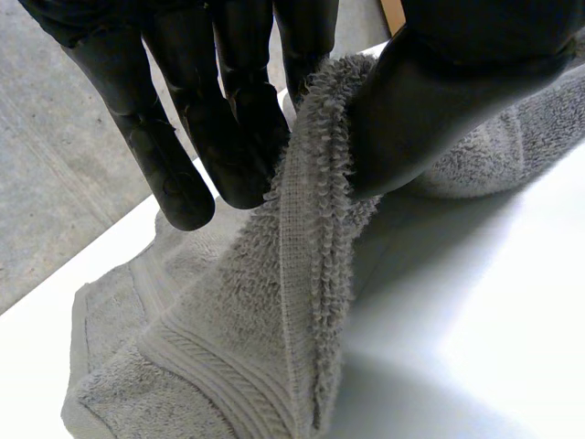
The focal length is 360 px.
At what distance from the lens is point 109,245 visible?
0.54 metres

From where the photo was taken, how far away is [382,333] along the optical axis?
0.582 feet

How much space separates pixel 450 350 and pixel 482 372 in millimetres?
15

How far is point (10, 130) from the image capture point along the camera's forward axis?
1.713 feet

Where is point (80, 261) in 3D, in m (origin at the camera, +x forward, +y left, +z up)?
(0.538, 0.321, -0.058)

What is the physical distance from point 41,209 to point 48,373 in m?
0.33

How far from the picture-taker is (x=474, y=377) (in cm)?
14.2

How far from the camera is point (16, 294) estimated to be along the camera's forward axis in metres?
0.52

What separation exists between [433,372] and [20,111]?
64.5 centimetres

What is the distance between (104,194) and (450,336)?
24.11 inches

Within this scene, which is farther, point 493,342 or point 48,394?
point 48,394

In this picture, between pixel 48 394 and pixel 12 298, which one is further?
pixel 12 298

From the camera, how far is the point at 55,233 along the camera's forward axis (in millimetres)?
561

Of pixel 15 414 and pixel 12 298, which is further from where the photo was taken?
pixel 12 298

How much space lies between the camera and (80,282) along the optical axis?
461 mm

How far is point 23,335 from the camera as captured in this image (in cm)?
41.1

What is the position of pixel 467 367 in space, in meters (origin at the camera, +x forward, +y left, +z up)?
(0.146, -0.071, -0.059)

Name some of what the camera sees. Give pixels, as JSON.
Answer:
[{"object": "towel", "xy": [274, 310]}]
